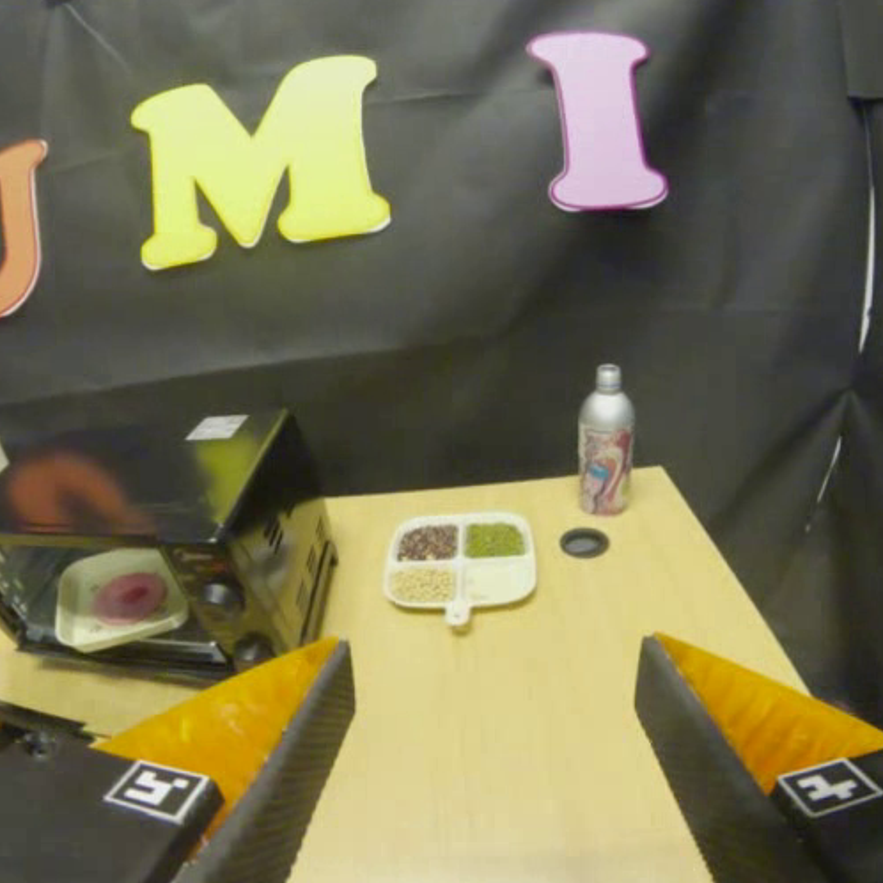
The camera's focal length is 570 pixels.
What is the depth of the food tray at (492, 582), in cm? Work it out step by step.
Real size ≈ 16.0 cm
Opposite edges: (381, 574), (535, 566)
Size in the image = √((535 - 381)² + (574 - 566)²) = 154 px
Depth = focal length · real size / size in the image = 570 · 16.0 / 154 = 59.2 cm
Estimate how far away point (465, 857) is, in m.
0.277
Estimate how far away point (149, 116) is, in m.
0.567
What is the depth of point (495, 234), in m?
0.695
